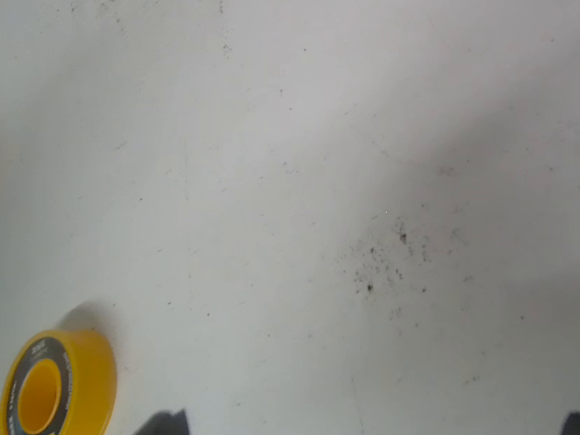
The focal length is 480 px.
So how far away from us is the spot at x=559, y=313 in this picture?
A: 8.4 cm
B: 5.1 cm
C: 3.0 cm
D: 14.1 cm
D
Give the 3D distance separating the spot at x=210, y=243 and the spot at x=559, y=313.
A: 29.9 cm
B: 15.0 cm
B
What is the distance between the camera and the spot at x=335, y=349?
A: 8.5 cm
B: 4.0 cm
C: 18.2 cm
C
What's the depth of the spot at x=357, y=84 in this frame?
A: 35.6 cm
B: 20.2 cm
B
Can you tell how far the spot at x=20, y=227 is from the camera?
A: 66.2 cm
B: 135.9 cm
C: 32.3 cm
D: 15.7 cm
C
what depth is the spot at x=311, y=54 at
A: 60.1 cm
B: 36.5 cm
C: 22.1 cm
C
I want to know how far the spot at x=210, y=243 is from the camera.
A: 16.1 cm
B: 23.0 cm
B
Any idea how far the spot at x=335, y=349 is from the spot at x=20, y=227?
A: 37.6 cm
B: 23.2 cm
B
